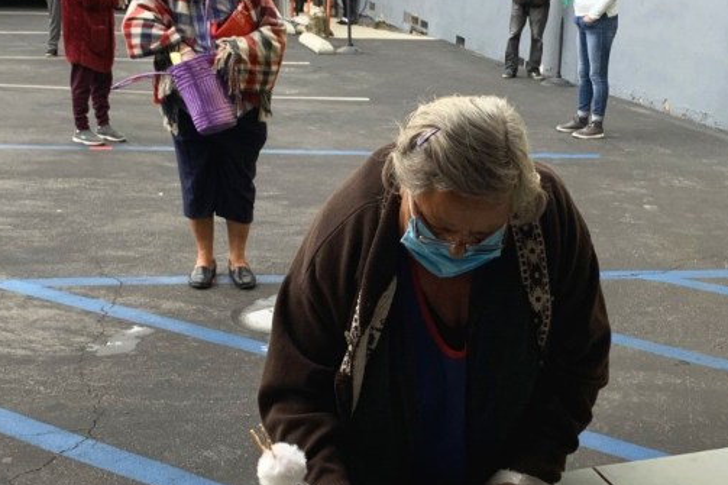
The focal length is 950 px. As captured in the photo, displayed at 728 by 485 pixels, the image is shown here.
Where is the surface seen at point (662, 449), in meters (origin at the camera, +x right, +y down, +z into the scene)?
(1.06, 0.73, 3.34)

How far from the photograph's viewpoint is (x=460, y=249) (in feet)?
5.43

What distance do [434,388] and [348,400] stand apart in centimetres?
17

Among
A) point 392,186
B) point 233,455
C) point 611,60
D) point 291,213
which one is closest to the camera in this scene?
point 392,186

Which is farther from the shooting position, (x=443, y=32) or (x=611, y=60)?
(x=443, y=32)

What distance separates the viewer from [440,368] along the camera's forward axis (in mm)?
1782

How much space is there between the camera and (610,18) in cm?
780

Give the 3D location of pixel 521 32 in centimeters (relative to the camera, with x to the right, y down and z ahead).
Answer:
(193, -257, 1146)

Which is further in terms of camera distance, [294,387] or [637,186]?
[637,186]

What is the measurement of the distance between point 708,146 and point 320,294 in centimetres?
702

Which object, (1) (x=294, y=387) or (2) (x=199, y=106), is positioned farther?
(2) (x=199, y=106)

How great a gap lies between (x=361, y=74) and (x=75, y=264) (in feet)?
22.1

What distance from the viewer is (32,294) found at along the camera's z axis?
4600 millimetres

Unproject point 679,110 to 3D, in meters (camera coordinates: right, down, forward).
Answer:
(3.11, -1.30, 9.16)

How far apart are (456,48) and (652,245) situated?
8.86 metres

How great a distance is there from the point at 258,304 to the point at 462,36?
33.5 ft

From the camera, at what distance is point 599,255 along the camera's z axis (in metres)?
5.26

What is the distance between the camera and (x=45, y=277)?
189 inches

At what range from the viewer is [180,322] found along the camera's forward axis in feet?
14.2

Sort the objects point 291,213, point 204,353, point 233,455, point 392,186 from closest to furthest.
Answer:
point 392,186
point 233,455
point 204,353
point 291,213

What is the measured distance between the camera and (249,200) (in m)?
4.57

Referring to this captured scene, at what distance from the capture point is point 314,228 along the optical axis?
181 cm

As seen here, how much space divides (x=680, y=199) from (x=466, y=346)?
5.10 metres
